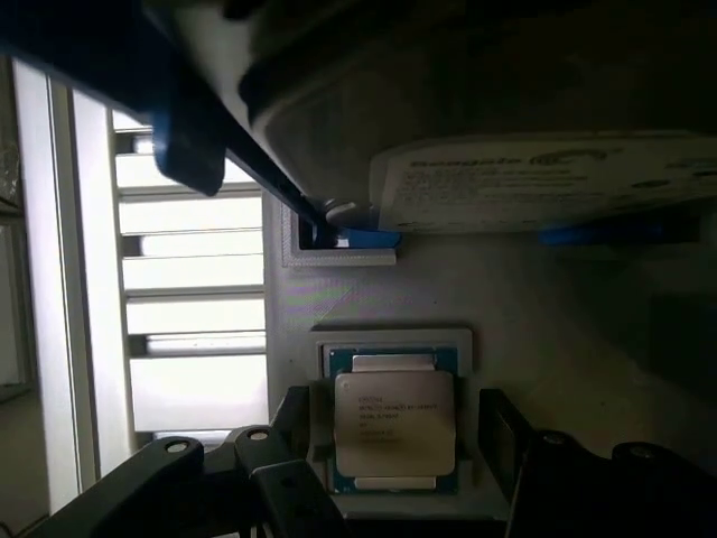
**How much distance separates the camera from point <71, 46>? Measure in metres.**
0.027 m

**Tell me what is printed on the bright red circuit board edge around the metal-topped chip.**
The board edge is blue-green, not red.

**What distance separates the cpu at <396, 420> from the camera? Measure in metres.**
0.152 m

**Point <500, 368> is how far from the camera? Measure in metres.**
0.164 m

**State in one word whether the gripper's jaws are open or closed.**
Open

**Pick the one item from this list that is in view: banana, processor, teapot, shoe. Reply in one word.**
Processor

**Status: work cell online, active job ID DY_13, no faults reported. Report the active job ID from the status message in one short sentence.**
The active job ID is DY_13.

